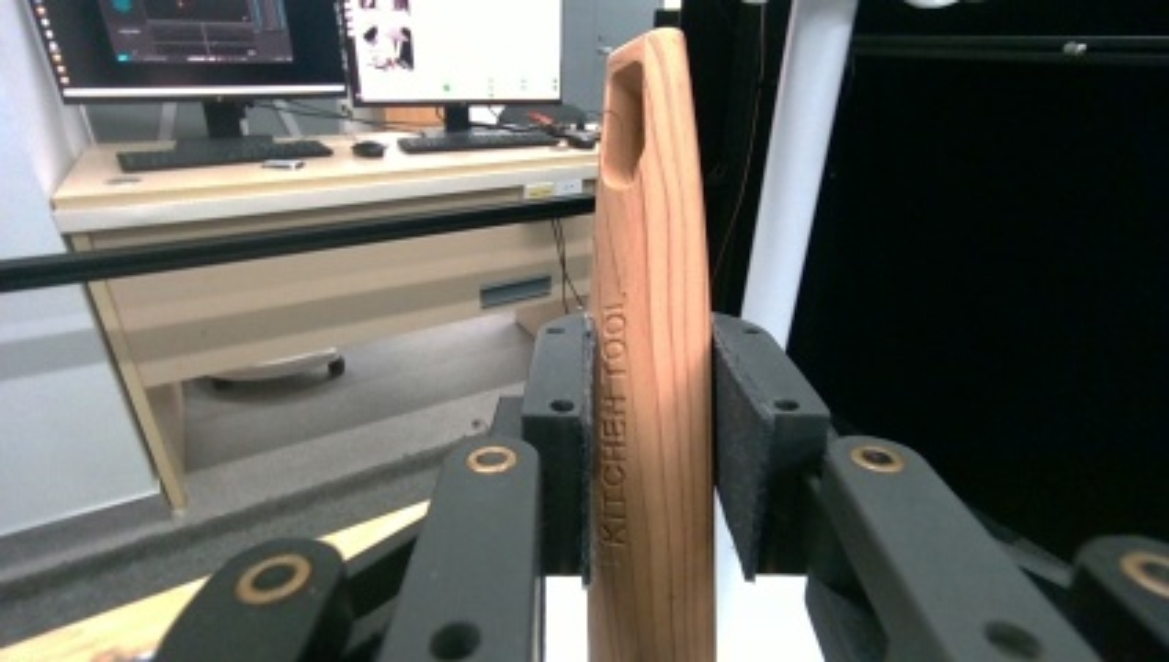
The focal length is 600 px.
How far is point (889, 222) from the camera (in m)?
1.254
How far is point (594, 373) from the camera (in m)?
0.095
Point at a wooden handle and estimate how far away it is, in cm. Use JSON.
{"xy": [652, 591], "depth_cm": 9.0}
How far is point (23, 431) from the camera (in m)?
1.153
